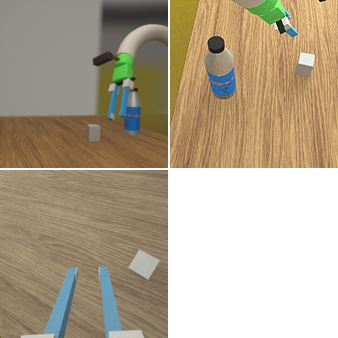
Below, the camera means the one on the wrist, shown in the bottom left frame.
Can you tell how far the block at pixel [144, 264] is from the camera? about 170 mm
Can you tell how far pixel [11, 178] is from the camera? about 402 mm
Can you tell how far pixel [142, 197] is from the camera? about 230 mm
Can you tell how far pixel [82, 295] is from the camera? about 252 mm
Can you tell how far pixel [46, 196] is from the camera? about 332 mm
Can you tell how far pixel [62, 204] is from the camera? about 308 mm
